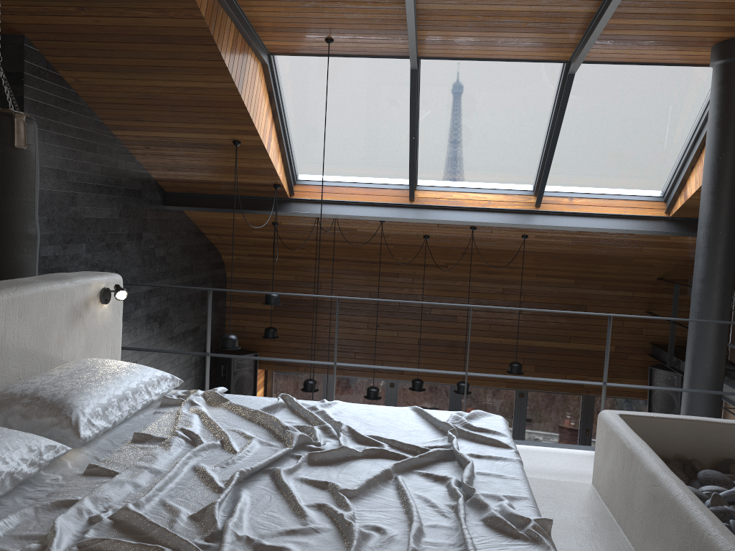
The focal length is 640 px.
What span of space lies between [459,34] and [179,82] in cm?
219

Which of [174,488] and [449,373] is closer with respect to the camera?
[174,488]

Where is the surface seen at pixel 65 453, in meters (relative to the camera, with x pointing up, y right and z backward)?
(-0.55, -0.93, -1.97)

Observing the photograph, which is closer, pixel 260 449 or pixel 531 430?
pixel 260 449

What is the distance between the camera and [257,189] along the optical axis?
22.1ft

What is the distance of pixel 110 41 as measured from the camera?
14.6 ft

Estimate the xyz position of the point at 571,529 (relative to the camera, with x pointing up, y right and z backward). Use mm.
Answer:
(-1063, 851, -2653)

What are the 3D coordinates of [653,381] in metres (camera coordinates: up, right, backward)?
(-1.41, 3.76, -8.36)

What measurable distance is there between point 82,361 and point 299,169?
4463 millimetres

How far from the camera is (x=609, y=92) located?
5.65 meters

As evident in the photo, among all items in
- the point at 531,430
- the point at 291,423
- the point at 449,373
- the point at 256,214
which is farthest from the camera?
the point at 531,430

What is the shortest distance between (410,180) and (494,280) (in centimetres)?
278

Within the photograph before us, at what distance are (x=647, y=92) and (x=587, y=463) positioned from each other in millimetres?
3400

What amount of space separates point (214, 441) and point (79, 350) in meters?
1.08

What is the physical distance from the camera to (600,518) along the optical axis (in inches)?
109

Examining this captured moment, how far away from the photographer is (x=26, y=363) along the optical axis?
2.57 meters

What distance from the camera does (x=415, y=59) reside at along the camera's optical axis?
518 centimetres

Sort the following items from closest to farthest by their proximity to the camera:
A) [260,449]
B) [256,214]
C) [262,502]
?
[262,502]
[260,449]
[256,214]

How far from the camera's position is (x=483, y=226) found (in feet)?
23.4

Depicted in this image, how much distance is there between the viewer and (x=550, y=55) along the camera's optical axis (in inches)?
206

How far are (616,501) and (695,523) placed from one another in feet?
2.70

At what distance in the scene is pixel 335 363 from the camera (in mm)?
4516
